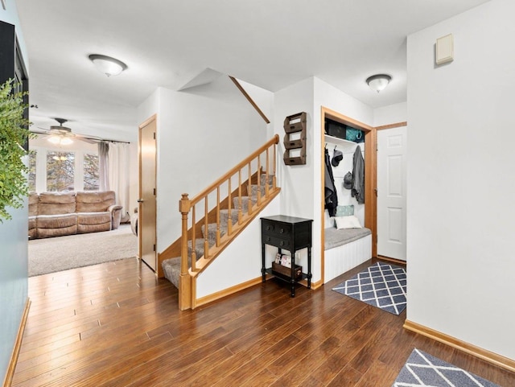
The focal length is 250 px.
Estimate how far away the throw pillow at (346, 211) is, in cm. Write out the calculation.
Edge pixels: (336, 211), (354, 210)
Real size ≈ 29.7 cm
Size in pixels = sqrt((354 - 336)^2 + (211 - 210)^2) = 18 px
Depth = focal length * real size / size in pixels = 250 * 29.7 / 18 = 412.5 cm
